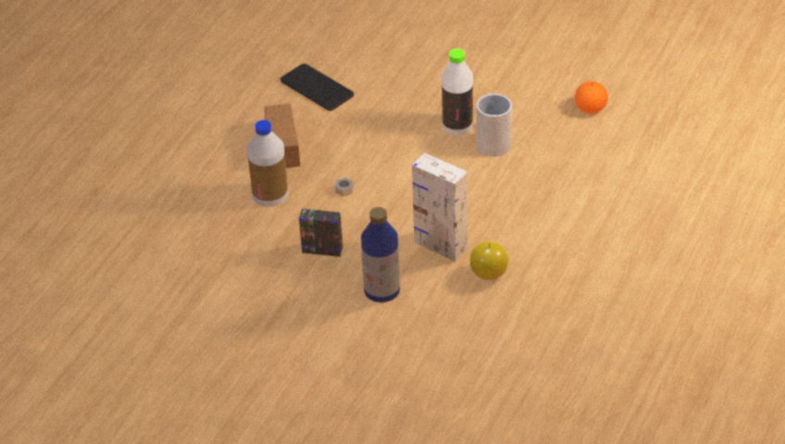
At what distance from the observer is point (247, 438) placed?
2.859 metres

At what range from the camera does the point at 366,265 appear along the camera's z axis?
119.36 inches

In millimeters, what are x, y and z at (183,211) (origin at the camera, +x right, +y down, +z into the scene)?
(-394, -20, 3269)

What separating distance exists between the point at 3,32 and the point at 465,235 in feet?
3.919

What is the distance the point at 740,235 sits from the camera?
317.7cm

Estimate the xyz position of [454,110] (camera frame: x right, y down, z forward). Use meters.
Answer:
(0.120, -0.217, 3.363)

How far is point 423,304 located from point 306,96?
0.630 meters

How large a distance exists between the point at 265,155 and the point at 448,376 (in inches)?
22.08

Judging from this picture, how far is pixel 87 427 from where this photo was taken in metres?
2.887

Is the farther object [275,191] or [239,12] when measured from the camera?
[239,12]

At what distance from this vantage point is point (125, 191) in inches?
130.57

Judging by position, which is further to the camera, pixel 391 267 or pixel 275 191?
pixel 275 191

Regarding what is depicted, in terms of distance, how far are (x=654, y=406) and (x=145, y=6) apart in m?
1.515

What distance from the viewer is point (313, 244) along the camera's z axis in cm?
315.5

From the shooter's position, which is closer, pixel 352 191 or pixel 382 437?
pixel 382 437

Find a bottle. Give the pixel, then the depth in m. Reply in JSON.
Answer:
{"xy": [380, 258], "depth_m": 3.003}

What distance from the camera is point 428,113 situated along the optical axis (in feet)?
11.351

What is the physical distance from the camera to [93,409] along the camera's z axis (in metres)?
2.916
